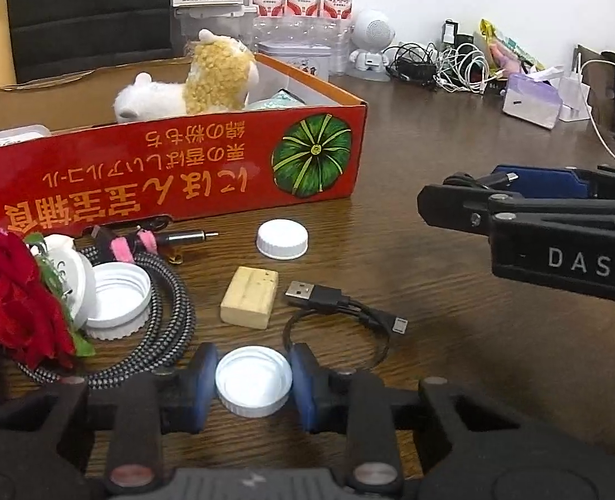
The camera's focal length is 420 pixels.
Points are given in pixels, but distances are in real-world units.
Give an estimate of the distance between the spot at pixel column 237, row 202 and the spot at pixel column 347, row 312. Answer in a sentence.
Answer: Going straight from the spot at pixel column 237, row 202 to the spot at pixel column 347, row 312 covers 113 mm.
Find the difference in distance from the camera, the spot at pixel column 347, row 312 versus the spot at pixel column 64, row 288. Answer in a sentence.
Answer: Behind the spot at pixel column 64, row 288, at a greater camera distance, sits the spot at pixel column 347, row 312, by 54 mm.
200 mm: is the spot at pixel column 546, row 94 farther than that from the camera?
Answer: yep
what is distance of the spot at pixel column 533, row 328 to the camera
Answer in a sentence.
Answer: The estimated depth of the spot at pixel column 533, row 328 from the camera is 208 mm.
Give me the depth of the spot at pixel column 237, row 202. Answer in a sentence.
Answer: The spot at pixel column 237, row 202 sits 268 mm from the camera.
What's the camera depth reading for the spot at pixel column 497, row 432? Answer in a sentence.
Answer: The estimated depth of the spot at pixel column 497, row 432 from the camera is 70 mm.
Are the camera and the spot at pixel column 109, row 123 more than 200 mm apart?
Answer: yep
